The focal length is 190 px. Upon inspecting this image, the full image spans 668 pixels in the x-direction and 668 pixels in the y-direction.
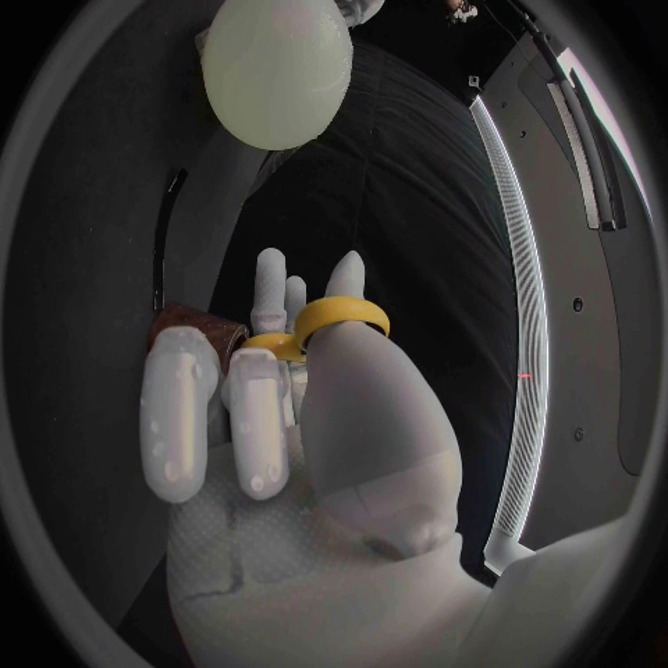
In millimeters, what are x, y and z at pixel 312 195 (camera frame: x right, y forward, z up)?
(-67, 712, 466)

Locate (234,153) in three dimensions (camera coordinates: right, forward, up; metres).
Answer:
(-0.160, 0.240, 0.245)

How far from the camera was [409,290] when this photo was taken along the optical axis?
77.8 cm

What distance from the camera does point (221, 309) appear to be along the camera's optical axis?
1.949 ft

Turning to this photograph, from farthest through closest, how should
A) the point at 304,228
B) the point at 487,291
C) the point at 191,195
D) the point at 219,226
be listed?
the point at 487,291, the point at 304,228, the point at 219,226, the point at 191,195

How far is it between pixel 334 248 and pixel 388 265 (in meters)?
0.244

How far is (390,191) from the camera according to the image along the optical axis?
808 millimetres

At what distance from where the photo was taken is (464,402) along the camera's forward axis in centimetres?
80.8

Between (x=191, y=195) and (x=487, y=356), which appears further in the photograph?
(x=487, y=356)

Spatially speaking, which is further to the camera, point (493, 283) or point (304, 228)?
point (493, 283)

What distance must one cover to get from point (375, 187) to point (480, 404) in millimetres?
1097

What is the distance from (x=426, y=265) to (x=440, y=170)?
0.659 m

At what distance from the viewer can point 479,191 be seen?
1003 mm

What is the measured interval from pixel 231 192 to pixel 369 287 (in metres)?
0.567

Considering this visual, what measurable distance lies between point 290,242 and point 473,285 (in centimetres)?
100.6

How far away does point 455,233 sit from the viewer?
88.4 cm

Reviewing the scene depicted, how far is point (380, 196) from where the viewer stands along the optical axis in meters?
0.789

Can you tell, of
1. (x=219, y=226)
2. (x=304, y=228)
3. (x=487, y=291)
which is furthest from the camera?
(x=487, y=291)

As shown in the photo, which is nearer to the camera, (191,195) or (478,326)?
(191,195)

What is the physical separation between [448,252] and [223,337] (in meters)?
1.075

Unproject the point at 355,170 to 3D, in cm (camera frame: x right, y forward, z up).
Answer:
(13.2, 77.7, 63.2)

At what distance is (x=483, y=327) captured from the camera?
87.0 centimetres

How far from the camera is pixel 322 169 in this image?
2.424 ft
